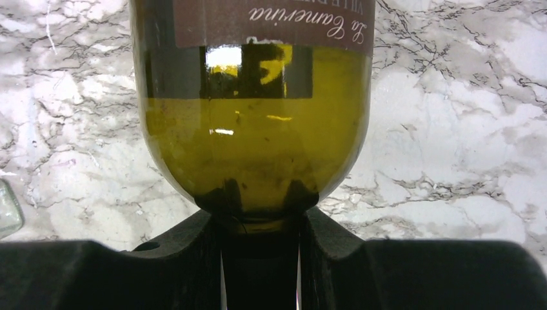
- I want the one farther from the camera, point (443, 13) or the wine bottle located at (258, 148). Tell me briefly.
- Point (443, 13) is more distant.
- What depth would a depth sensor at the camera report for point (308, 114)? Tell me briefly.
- Point (308, 114) sits about 3.2 inches away.
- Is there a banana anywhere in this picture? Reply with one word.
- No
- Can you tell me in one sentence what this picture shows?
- A black gripper is at the neck of a greenish-yellow glass bottle with a dark label, seen against a white and grey marbled surface.
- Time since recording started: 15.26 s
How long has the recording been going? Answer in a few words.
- 15.26 s
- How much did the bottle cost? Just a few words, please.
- I can't tell from the photo.
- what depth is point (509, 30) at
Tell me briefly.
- About 9.2 inches.
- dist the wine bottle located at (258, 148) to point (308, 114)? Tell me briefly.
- I'd say 0.7 inches.
